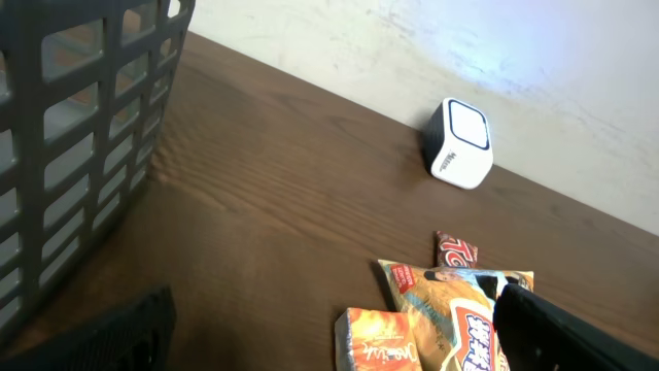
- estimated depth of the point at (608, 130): 59.1 cm
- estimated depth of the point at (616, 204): 68.8 cm
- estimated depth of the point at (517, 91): 55.8 cm
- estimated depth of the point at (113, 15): 10.9 cm
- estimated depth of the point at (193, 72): 43.7 cm
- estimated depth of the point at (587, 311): 41.1 cm
